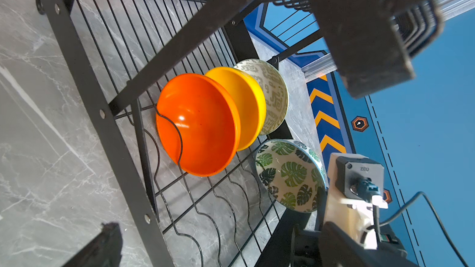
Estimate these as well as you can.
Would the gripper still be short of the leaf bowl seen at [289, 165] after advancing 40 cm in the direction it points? No.
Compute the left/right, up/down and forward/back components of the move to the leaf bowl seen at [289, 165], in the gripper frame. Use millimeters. right by 118, down by 148, forward by 228
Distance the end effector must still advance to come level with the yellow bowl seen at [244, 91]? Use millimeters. 176
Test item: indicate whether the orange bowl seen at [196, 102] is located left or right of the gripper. left
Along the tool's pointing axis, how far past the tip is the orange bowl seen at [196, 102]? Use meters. 0.17
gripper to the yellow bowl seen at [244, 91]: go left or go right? right
